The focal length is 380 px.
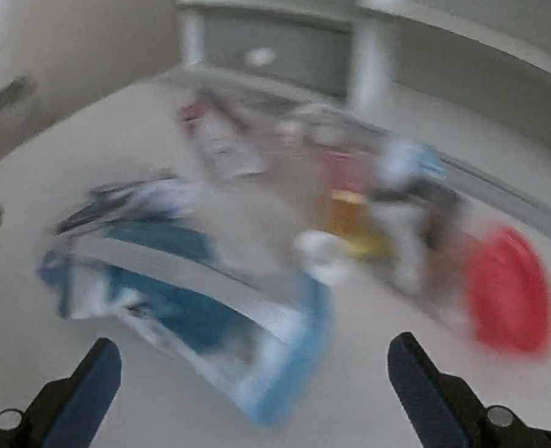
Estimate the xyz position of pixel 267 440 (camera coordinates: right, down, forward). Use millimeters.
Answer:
(-3, 104, 159)

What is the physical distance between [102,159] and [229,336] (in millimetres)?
247

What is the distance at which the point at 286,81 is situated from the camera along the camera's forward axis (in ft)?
1.482

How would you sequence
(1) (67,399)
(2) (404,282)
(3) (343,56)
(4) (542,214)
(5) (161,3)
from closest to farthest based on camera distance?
1. (1) (67,399)
2. (2) (404,282)
3. (4) (542,214)
4. (3) (343,56)
5. (5) (161,3)

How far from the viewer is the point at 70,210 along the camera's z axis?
0.891ft

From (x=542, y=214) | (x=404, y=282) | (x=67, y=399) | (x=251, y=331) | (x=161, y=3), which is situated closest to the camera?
(x=67, y=399)

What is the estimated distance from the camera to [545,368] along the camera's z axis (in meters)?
0.184

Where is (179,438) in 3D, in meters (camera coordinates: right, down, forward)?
(-0.046, 0.104, 0.156)

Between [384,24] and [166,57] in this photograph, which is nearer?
[384,24]

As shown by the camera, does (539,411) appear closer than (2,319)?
Yes

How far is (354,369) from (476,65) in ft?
1.375

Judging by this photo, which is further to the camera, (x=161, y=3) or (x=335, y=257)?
(x=161, y=3)

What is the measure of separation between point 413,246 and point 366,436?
0.373ft

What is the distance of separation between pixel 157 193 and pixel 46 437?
217 millimetres

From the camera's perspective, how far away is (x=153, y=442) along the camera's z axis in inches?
6.04

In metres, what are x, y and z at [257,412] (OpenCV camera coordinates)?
(-0.007, 0.079, 0.144)

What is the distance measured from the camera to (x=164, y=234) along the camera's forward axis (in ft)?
0.598

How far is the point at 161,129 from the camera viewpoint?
14.29 inches

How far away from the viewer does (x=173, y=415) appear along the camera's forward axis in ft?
0.542

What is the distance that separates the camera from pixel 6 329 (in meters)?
0.188

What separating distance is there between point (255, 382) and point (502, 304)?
0.492 ft

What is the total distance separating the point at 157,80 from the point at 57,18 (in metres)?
0.773

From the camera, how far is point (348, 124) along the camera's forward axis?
0.380 meters
